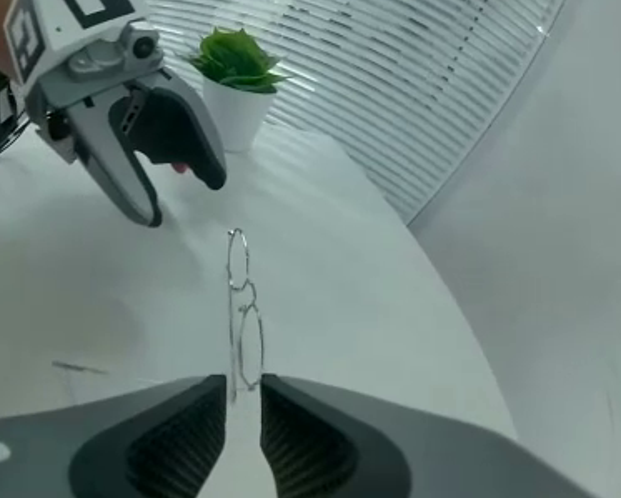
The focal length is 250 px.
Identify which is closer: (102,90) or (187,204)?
(102,90)

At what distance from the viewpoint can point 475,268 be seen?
1.927ft

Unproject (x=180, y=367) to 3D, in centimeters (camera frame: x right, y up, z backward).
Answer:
(-8.8, -8.6, -15.2)

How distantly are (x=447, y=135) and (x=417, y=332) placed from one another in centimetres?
45.1

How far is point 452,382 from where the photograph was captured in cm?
25.7

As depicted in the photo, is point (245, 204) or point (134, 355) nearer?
point (134, 355)

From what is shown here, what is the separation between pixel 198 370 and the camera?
15.7 cm

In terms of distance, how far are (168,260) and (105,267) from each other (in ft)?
0.185

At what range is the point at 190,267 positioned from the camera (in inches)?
8.11

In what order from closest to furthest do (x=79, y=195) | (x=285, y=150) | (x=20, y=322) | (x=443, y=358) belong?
(x=20, y=322), (x=79, y=195), (x=443, y=358), (x=285, y=150)

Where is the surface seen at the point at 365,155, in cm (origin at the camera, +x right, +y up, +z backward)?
(13.8, 22.3, -60.4)

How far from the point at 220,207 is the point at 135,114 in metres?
0.134

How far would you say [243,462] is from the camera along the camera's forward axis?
13.3 centimetres

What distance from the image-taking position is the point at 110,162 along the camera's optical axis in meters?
0.118

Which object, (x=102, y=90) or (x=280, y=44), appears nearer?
(x=102, y=90)

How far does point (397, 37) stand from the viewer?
17.00 inches

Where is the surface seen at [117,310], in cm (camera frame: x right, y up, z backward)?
(-14.4, -4.9, -15.2)

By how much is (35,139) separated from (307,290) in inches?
16.34

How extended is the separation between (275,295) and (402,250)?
0.730ft

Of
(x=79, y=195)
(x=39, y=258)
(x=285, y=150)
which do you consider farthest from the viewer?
(x=285, y=150)

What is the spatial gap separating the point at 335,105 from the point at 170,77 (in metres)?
0.466

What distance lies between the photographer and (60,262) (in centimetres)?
14.6

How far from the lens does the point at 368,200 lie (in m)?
0.428
